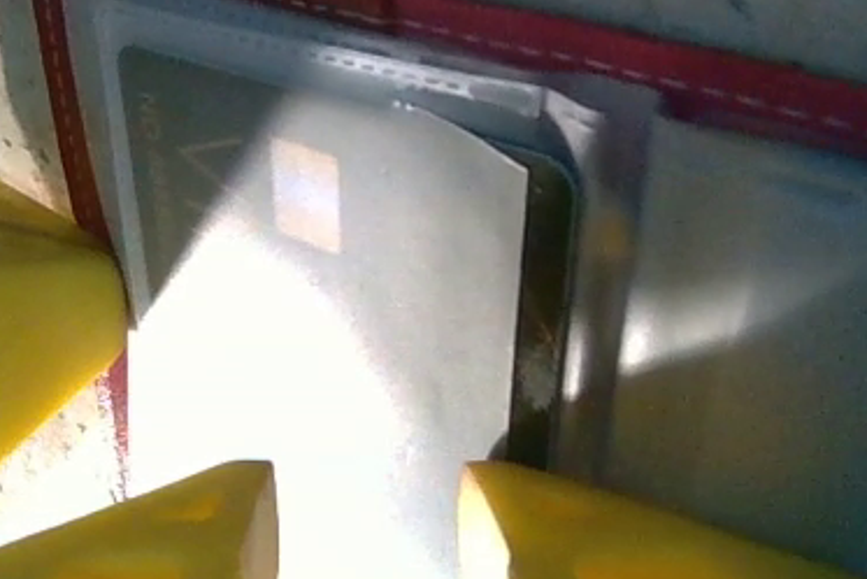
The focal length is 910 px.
gripper nearer the dark credit card at (173, 98) vs the whitish credit card at (356, 301): the whitish credit card
